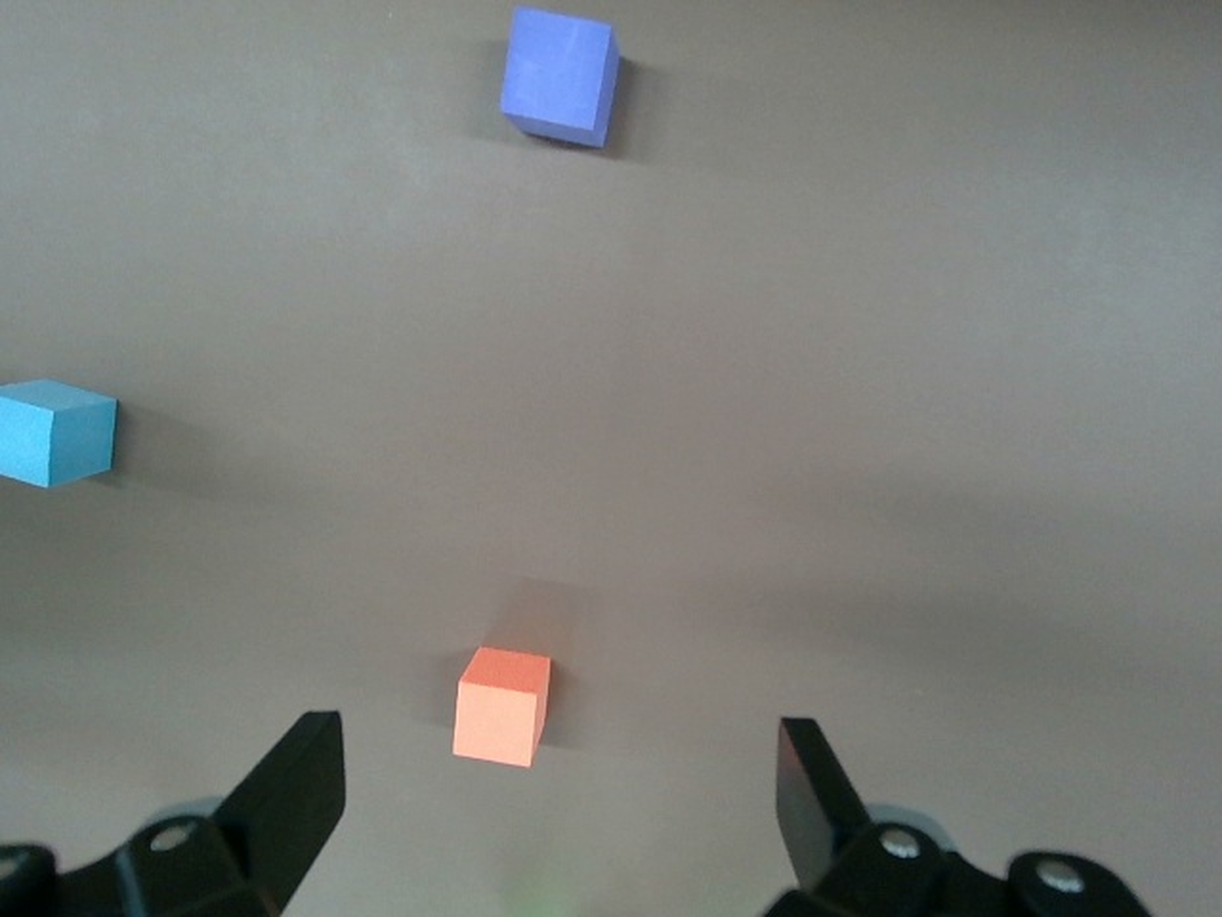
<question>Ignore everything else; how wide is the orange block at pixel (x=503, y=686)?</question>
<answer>roughly 6.6 centimeters</answer>
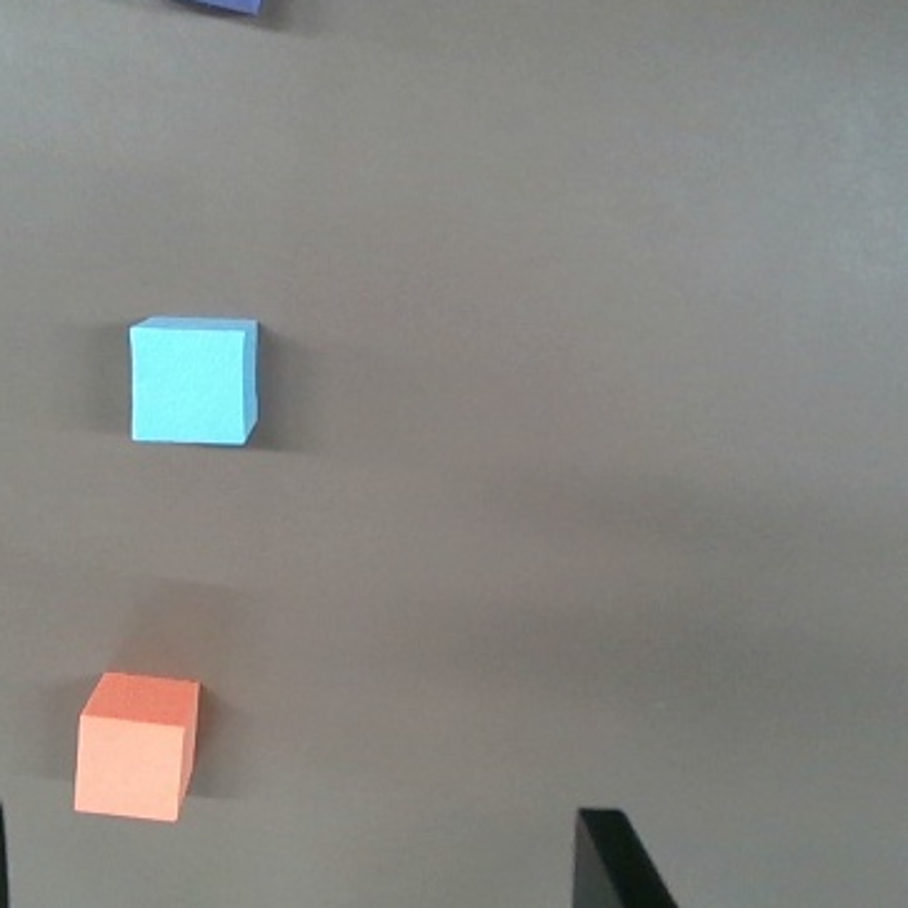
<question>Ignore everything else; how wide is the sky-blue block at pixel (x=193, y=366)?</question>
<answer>roughly 6.1 centimeters</answer>
